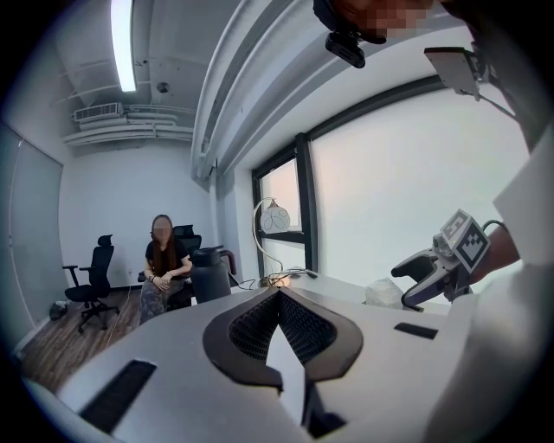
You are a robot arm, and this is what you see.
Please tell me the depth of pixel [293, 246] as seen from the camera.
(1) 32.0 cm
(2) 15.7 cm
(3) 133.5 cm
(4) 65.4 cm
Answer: 3
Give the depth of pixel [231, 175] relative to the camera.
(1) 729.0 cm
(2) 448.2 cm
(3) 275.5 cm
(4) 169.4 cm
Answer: 4
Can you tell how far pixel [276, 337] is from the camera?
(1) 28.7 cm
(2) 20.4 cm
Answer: 1
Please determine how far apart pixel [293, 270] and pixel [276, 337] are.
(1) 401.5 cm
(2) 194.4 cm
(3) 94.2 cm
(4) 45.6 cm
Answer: 4
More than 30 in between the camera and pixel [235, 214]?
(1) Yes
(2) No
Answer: 1
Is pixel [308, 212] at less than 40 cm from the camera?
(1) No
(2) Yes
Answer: 1
